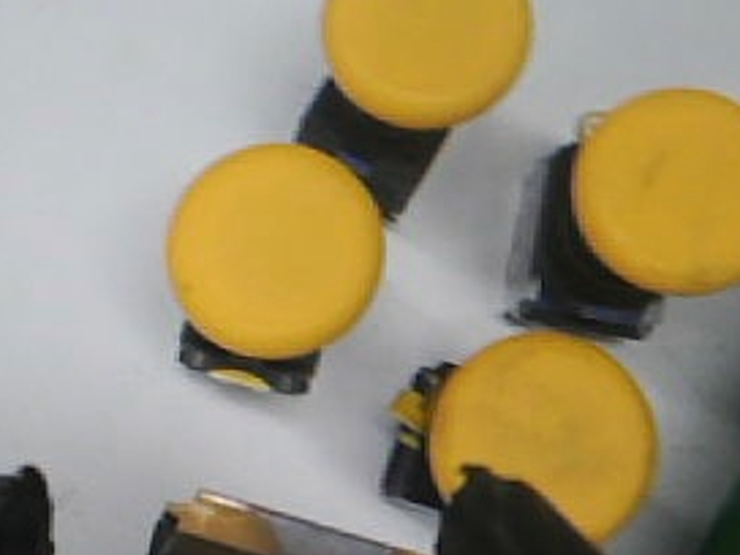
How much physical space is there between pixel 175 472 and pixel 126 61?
9.7 centimetres

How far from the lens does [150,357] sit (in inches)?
11.76

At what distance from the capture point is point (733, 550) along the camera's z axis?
0.783ft

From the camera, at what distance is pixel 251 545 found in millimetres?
145

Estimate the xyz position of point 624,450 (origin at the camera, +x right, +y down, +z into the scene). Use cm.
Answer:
(4.2, 2.9, 22.9)

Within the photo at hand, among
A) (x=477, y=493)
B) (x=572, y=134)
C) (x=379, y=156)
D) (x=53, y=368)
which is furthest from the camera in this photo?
(x=572, y=134)

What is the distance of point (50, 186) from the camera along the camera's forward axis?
30.3 cm

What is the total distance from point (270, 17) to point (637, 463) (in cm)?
14.5

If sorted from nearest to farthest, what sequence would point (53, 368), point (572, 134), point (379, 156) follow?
point (379, 156), point (53, 368), point (572, 134)

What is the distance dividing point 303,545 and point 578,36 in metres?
0.199

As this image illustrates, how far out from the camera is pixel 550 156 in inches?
11.38

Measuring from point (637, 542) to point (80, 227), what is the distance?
0.143 meters

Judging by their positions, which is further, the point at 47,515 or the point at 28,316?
the point at 28,316

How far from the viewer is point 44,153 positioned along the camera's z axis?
0.305 metres

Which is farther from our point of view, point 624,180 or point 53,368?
point 53,368

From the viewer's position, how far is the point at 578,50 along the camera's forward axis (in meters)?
0.322

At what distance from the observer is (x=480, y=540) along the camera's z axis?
0.393ft

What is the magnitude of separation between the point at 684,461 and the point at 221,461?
10.2 cm

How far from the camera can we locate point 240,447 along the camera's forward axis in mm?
297

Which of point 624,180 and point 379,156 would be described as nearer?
point 624,180

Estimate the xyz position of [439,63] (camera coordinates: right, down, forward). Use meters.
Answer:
(0.012, -0.038, 0.238)

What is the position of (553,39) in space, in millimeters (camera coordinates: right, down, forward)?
(43, -57, 322)

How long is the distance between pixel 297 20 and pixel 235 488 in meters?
0.111
